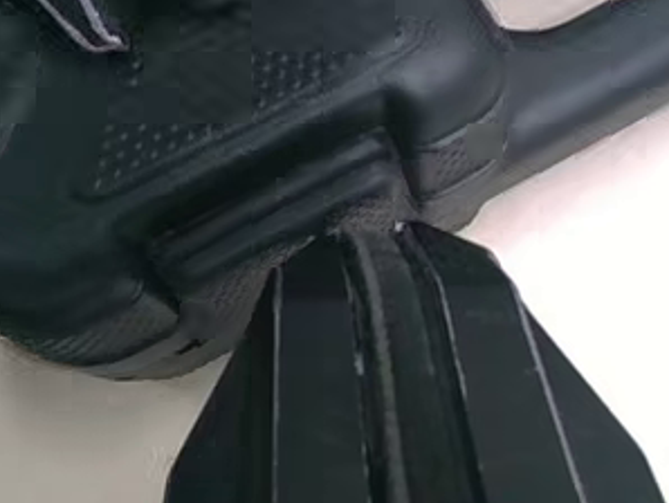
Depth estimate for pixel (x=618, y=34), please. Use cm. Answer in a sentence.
The depth of pixel (x=618, y=34) is 11 centimetres.

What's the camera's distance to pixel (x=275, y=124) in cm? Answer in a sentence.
The camera sees pixel (x=275, y=124) at a depth of 9 centimetres.

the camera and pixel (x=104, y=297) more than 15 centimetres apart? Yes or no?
No

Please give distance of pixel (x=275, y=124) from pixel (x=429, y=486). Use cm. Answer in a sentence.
Measured point to point, pixel (x=275, y=124) and pixel (x=429, y=486) are 4 centimetres apart.

